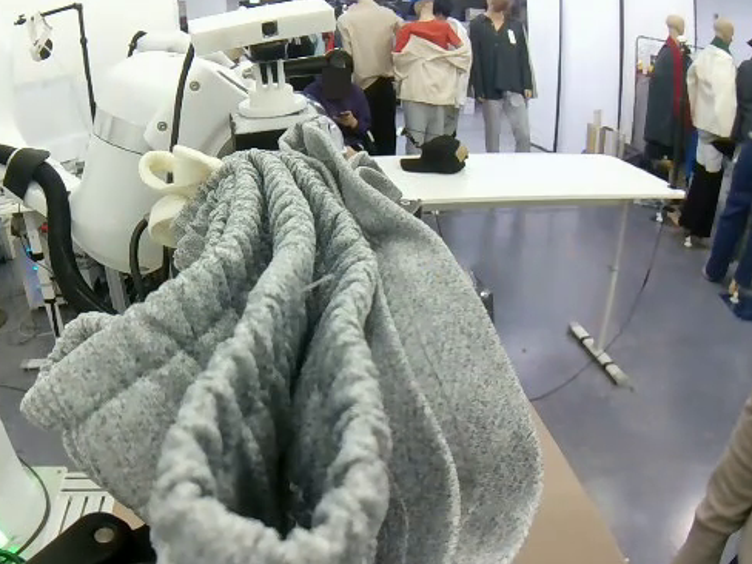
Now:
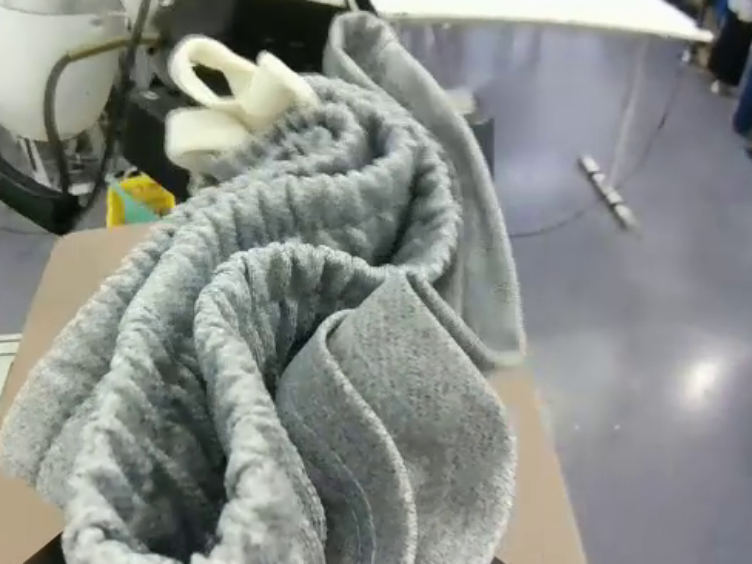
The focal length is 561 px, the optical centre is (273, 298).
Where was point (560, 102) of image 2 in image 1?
[547, 276]
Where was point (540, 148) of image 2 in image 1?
[532, 320]
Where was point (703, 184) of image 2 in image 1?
[685, 333]
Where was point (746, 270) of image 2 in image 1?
[732, 403]
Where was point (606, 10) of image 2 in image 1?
[592, 183]
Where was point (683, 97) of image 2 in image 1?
[660, 257]
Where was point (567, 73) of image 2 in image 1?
[552, 248]
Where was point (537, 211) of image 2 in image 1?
[534, 378]
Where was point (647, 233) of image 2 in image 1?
[638, 385]
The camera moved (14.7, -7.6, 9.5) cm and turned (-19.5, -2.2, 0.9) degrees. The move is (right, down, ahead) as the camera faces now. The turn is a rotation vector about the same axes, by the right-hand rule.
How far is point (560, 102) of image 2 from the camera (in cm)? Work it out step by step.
In image 1: (547, 276)
Lens distortion: too large to triangulate
Depth ≈ 258.4 cm
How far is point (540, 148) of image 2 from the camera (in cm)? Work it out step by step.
In image 1: (532, 320)
Lens distortion: too large to triangulate
Depth ≈ 229.4 cm
